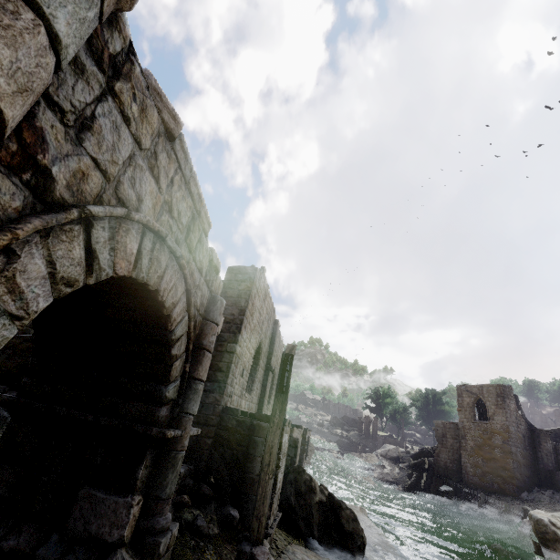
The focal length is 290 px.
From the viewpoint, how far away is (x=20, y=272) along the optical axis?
2049 millimetres

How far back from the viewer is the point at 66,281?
2.45m

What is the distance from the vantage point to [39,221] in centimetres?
204

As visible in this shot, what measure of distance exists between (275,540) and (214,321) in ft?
29.1

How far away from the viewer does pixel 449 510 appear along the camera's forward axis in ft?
92.8

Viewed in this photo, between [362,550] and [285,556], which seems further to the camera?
[362,550]

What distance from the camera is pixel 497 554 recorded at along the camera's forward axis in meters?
17.2

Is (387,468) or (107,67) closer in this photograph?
(107,67)

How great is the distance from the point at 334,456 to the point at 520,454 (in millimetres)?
23607

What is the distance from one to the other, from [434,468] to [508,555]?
2605 centimetres

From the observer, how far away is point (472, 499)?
30.4 metres

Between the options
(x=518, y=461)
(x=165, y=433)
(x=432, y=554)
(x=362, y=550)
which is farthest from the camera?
(x=518, y=461)

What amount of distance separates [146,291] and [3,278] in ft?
7.19

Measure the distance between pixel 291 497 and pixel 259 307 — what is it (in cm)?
834

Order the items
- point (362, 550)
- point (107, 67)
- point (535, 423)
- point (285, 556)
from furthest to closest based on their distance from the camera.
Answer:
1. point (535, 423)
2. point (362, 550)
3. point (285, 556)
4. point (107, 67)

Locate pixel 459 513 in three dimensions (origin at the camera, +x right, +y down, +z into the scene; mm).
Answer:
(16993, 22132, 27651)

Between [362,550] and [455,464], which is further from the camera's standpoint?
[455,464]

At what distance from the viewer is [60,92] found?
2.16m

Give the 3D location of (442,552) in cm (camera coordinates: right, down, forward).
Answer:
(1003, 1681, 1795)

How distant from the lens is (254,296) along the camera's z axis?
1216 centimetres

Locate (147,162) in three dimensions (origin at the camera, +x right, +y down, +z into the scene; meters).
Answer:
(-1.54, -1.36, 3.39)

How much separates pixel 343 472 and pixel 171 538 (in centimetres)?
3543

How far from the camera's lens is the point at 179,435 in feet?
17.3
